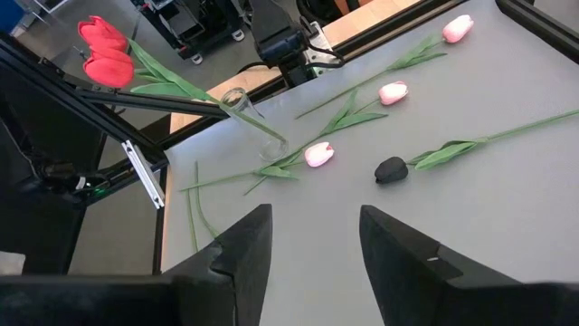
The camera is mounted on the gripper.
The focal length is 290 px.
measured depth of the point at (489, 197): 35.7 cm.
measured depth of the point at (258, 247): 7.6 cm.
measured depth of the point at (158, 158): 64.9 cm.
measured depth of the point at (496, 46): 45.9 cm.
